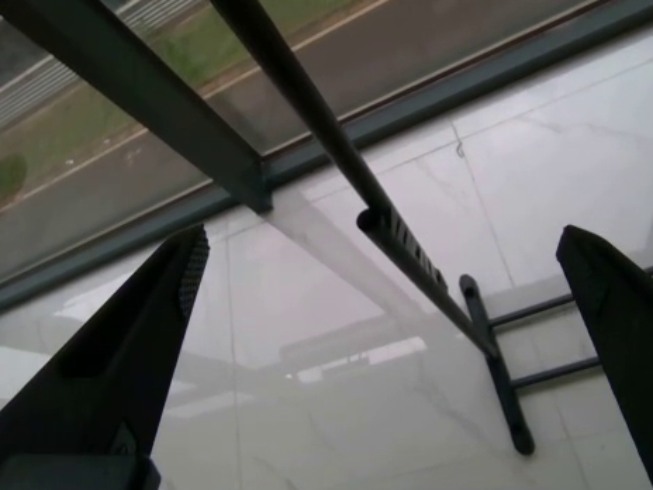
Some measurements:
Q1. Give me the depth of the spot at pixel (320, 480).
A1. 1.067 meters.

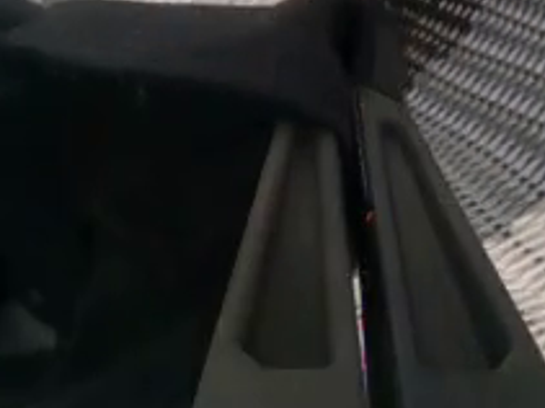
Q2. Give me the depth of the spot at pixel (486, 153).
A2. 0.545 meters.

